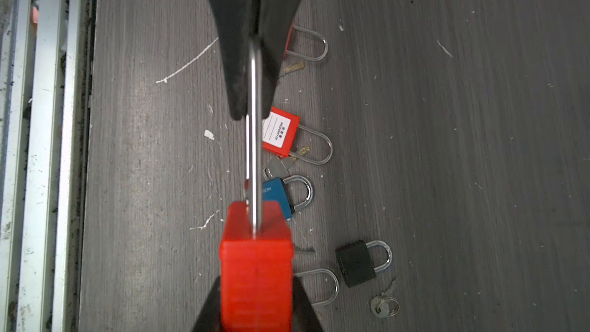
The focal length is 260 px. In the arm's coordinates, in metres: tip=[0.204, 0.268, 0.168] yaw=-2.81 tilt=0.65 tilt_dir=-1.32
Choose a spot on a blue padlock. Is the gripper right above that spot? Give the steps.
Blue padlock: pixel (274, 192)
Going straight down, the gripper lands at: (253, 288)
Error right in the image: about 0.027 m
Error up in the image: about 0.032 m
Image right, in the arm's axes = (cos(yaw), sin(yaw)) = (cos(-2.81), sin(-2.81)) = (-0.946, -0.326)
Image up, in the arm's axes = (-sin(yaw), cos(yaw)) = (0.326, -0.946)
Move = error right * image right + error up * image up = 0.027 * (-0.946, -0.326) + 0.032 * (0.326, -0.946) = (-0.015, -0.039) m
Goal = tip + move = (0.204, 0.268) + (-0.015, -0.039) = (0.189, 0.229) m
Length of the move = sqrt((-0.015)^2 + (-0.039)^2) = 0.042 m
Lined up (within 0.02 m)? 0.042 >= 0.02, so no
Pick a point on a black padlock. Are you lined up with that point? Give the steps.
Black padlock: pixel (359, 270)
Going straight down, the gripper lands at: (253, 288)
Error right in the image: about 0.106 m
Error up in the image: about -0.036 m, after correcting for the viewing angle (in raw pixels, the point is above the landing spot)
Image right, in the arm's axes = (cos(yaw), sin(yaw)) = (cos(-2.81), sin(-2.81)) = (-0.946, -0.326)
Image up, in the arm's axes = (-sin(yaw), cos(yaw)) = (0.326, -0.946)
Move = error right * image right + error up * image up = 0.106 * (-0.946, -0.326) + (-0.036) * (0.326, -0.946) = (-0.112, -0.001) m
Goal = tip + move = (0.204, 0.268) + (-0.112, -0.001) = (0.092, 0.267) m
Length of the move = sqrt((-0.112)^2 + (-0.001)^2) = 0.112 m
Lined up (within 0.02 m)? 0.112 >= 0.02, so no
